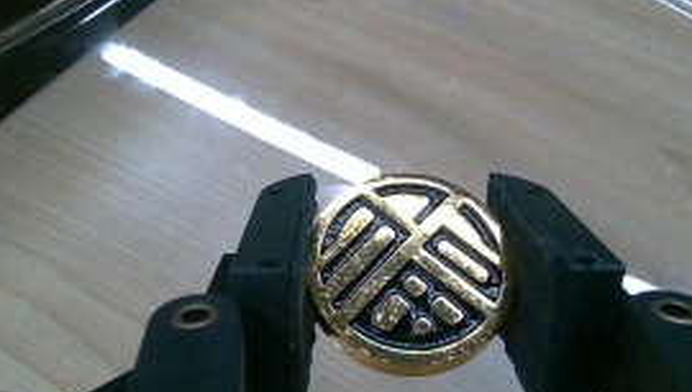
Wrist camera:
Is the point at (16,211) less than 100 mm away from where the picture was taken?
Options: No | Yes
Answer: No
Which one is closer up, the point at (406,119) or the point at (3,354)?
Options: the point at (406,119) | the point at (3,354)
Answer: the point at (3,354)
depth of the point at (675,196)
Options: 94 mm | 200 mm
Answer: 200 mm
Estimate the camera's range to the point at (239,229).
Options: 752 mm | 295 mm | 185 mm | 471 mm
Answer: 185 mm
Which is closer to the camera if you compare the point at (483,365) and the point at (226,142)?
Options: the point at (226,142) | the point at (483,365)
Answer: the point at (483,365)
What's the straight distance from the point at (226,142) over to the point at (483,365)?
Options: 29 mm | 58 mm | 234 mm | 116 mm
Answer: 116 mm
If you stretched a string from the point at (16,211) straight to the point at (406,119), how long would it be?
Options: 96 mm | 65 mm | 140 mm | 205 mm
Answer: 140 mm
